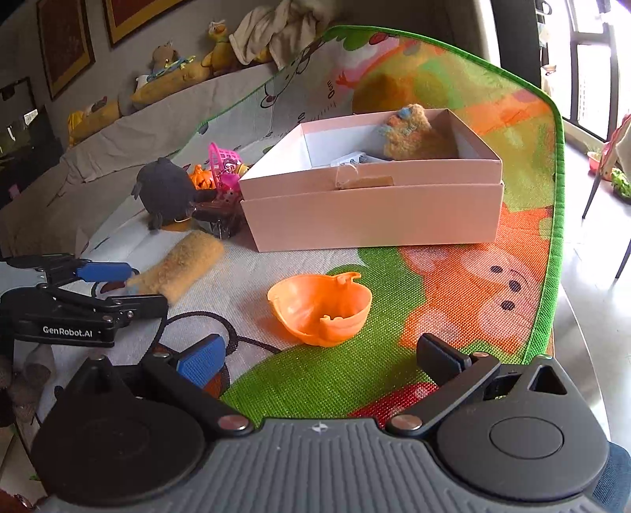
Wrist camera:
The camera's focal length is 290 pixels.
- deeper object, the point at (x=467, y=202) vs the point at (x=194, y=197): The point at (x=194, y=197).
- real distance the point at (x=383, y=454) to the point at (x=184, y=332): 18.2 cm.
- the point at (x=486, y=348) depth estimate: 14.0 cm.
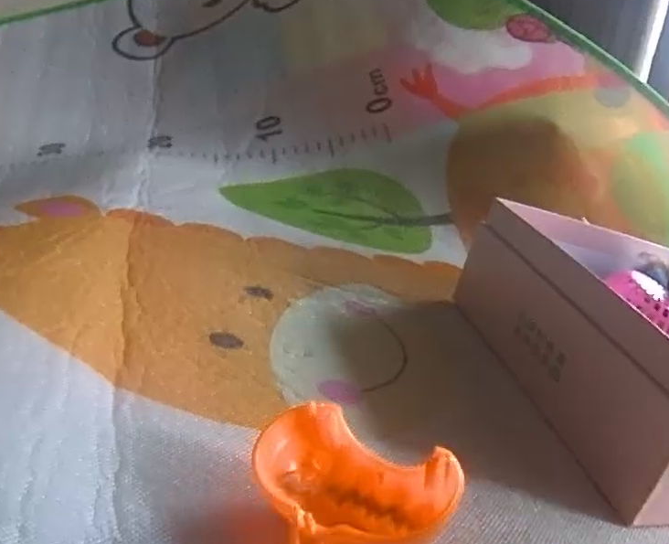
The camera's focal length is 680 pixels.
- deeper object, the point at (x=215, y=24) vs the point at (x=503, y=478): The point at (x=215, y=24).
- real distance the point at (x=568, y=520) to the point at (x=483, y=103): 40.8 cm.
- the point at (x=568, y=520) depth estimate: 22.9 cm.
